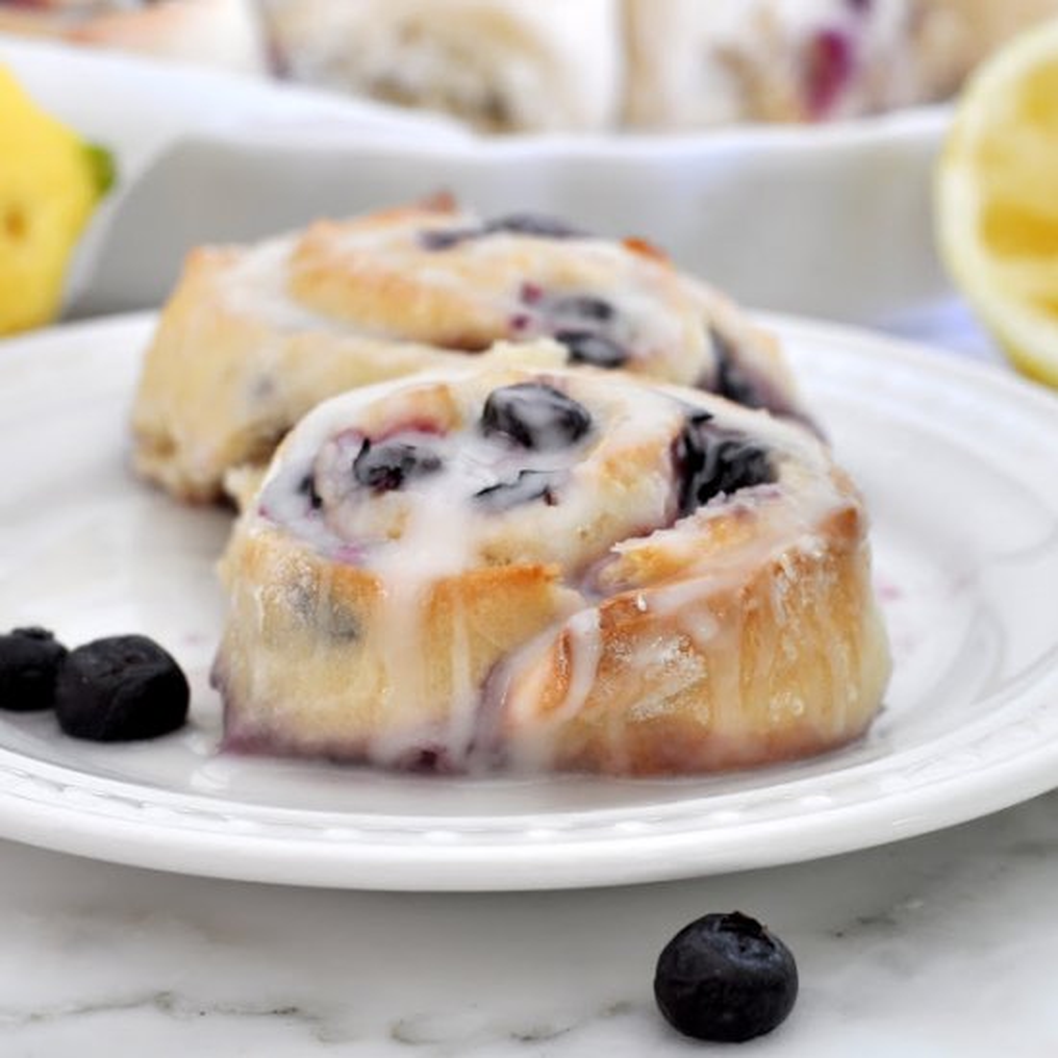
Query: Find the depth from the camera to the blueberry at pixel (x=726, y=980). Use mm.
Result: About 291 millimeters
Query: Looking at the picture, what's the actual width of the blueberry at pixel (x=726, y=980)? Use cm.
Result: About 1.4 centimeters
